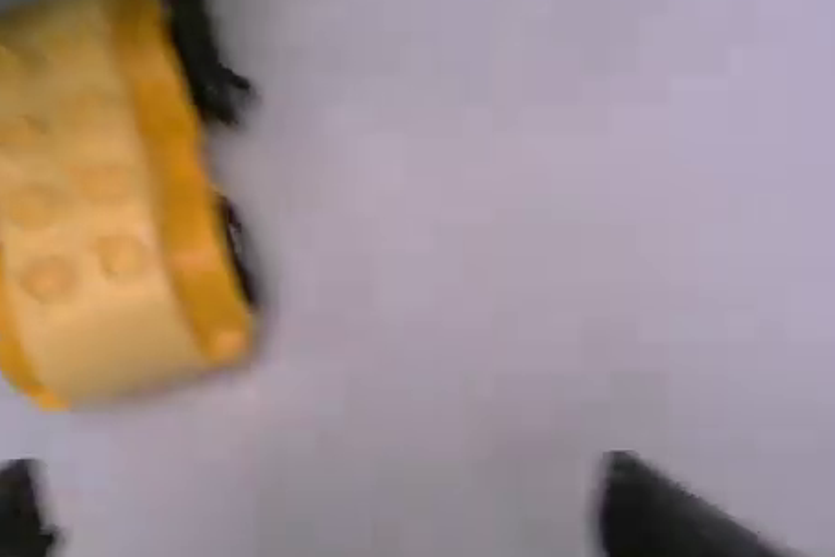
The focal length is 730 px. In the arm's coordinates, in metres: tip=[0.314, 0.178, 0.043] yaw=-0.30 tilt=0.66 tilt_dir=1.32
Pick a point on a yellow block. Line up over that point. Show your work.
Yellow block: pixel (104, 288)
Going straight down, the gripper lands at: (338, 446)
Offset right in the image ≈ -0.045 m
Offset up in the image ≈ 0.033 m
Image right, in the arm's axes = (cos(yaw), sin(yaw)) = (cos(-0.30), sin(-0.30)) = (0.955, -0.296)
Image up, in the arm's axes = (-sin(yaw), cos(yaw)) = (0.296, 0.955)
Move = offset right × image right + offset up × image up = -0.045 × (0.955, -0.296) + 0.033 × (0.296, 0.955) = (-0.033, 0.045) m
New position = tip + move = (0.314, 0.178) + (-0.033, 0.045) = (0.281, 0.223) m
Distance to move = √((-0.033)² + 0.045²) = 0.056 m
Lined up before moving (within 0.02 m)? 0.056 ≥ 0.02, so no
